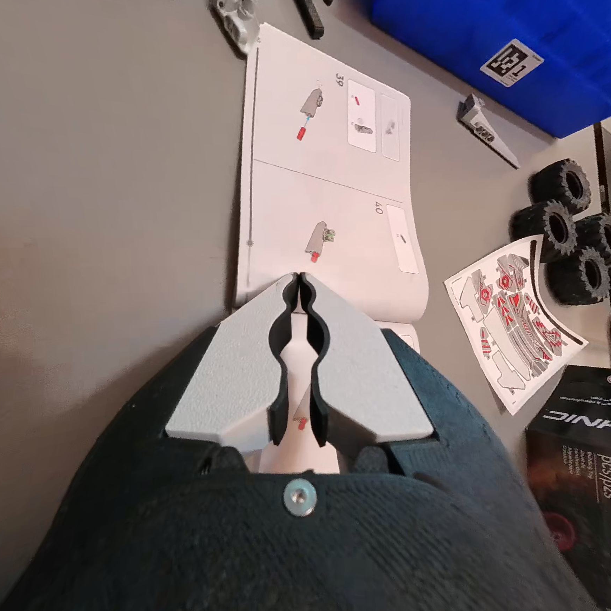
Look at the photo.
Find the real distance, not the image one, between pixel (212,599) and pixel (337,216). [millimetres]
Pixel (212,599) and pixel (337,216) sit about 173 millimetres from each other.
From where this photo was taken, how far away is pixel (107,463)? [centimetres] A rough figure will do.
The distance from the camera to pixel (107,463) is 6 centimetres.
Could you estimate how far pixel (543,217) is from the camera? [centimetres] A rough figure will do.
Along the camera's viewing axis, pixel (543,217) is 25 centimetres out.
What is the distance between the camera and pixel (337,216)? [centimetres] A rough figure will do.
The z-distance from the camera to pixel (337,216) is 18 centimetres.
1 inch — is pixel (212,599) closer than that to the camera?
No.
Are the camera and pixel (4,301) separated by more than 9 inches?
No.
